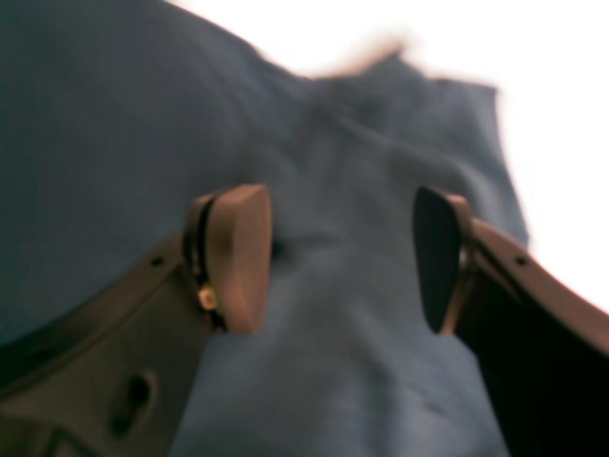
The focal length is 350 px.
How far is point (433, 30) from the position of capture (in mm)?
253

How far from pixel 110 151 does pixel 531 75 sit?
12.21 inches

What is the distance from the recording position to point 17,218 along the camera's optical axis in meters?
0.222

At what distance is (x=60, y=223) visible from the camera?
8.81 inches

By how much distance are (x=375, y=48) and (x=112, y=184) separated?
0.657 ft

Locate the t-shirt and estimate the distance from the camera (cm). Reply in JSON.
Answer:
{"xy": [59, 158], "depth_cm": 22.6}

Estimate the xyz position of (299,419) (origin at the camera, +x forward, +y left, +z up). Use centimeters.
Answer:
(22.4, 0.3, -12.2)

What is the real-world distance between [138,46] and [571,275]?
34.8 cm

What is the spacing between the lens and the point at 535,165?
0.252m

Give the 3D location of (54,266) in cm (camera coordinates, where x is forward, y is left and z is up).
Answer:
(22.1, 14.7, -2.3)

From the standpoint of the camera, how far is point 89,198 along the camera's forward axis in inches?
8.90

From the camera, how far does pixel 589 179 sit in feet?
0.839

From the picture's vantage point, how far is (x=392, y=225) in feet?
0.781

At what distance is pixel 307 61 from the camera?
0.244 m

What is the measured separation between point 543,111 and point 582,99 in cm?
3.9
